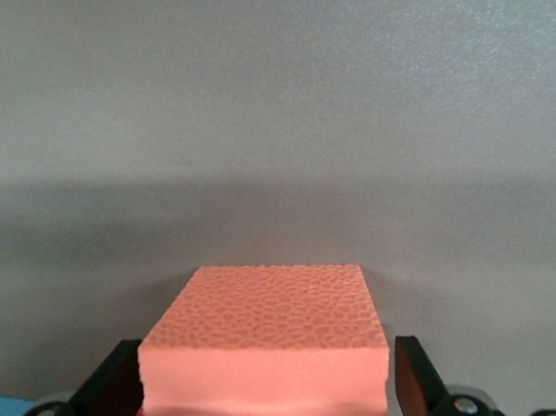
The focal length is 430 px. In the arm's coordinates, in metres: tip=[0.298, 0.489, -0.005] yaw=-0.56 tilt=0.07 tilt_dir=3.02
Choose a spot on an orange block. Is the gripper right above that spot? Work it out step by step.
Orange block: pixel (265, 363)
Spot straight below the gripper: (270, 345)
Error right in the image: about 0.007 m
Error up in the image: about 0.027 m (measured in the arm's xy plane; from this camera angle, the point appears below the landing spot)
Image right, in the arm's axes = (cos(yaw), sin(yaw)) = (cos(-0.56), sin(-0.56)) = (0.847, -0.531)
Image up, in the arm's axes = (-sin(yaw), cos(yaw)) = (0.531, 0.847)
Move = error right * image right + error up * image up = 0.007 * (0.847, -0.531) + 0.027 * (0.531, 0.847) = (0.020, 0.019) m
Goal = tip + move = (0.298, 0.489) + (0.020, 0.019) = (0.318, 0.508) m
Length of the move = sqrt(0.020^2 + 0.019^2) = 0.028 m
Lined up (within 0.02 m)? 0.028 >= 0.02, so no
